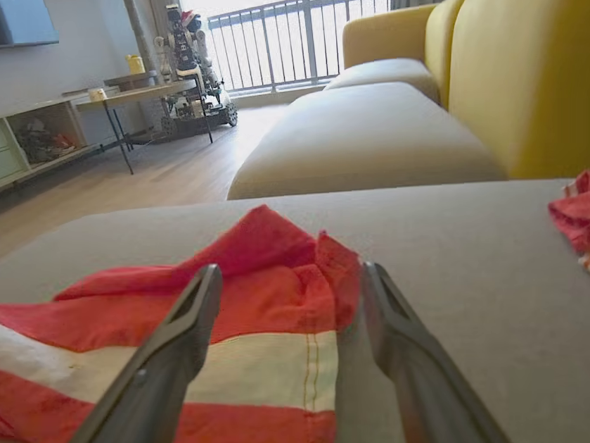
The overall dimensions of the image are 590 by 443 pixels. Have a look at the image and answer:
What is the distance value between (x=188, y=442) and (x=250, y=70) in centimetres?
452.0

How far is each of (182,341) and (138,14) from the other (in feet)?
13.404

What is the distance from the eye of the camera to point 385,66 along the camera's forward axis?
2.180 metres

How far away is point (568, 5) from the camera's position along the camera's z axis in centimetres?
52.2

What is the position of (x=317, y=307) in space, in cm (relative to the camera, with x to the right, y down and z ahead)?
(1.4, 5.4, 21.4)

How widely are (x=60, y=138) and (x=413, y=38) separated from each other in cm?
267.7

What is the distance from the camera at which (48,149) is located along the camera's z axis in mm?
2379

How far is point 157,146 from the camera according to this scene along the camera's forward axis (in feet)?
9.742

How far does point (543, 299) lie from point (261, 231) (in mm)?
213

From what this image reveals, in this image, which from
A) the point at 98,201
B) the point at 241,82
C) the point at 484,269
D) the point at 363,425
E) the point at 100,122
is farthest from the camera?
the point at 241,82

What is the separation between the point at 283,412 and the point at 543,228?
304 millimetres

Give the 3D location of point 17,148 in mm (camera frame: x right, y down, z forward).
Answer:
(-1679, -444, 2040)

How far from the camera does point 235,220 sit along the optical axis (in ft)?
1.505

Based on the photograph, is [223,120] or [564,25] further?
[223,120]

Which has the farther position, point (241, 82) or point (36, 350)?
point (241, 82)

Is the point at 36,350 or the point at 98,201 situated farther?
the point at 98,201

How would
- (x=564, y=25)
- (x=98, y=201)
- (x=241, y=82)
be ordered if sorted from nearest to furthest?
(x=564, y=25) < (x=98, y=201) < (x=241, y=82)

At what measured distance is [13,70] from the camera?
7.788 feet

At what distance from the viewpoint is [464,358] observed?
0.220 meters

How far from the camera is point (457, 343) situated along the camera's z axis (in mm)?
230

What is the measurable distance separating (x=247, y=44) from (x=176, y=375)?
15.027ft

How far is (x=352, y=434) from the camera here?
19.2cm

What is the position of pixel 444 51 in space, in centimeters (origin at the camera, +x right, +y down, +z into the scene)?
(69.0, -77.9, 165.3)
